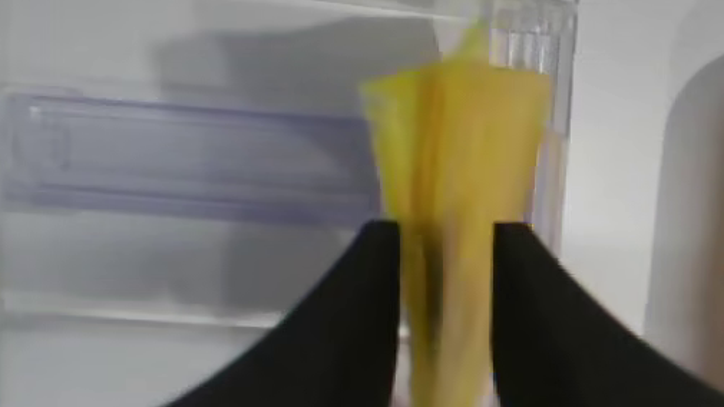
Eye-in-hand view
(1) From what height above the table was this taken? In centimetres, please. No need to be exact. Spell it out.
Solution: twenty-one centimetres
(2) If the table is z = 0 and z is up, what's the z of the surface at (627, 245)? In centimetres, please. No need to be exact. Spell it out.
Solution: zero centimetres
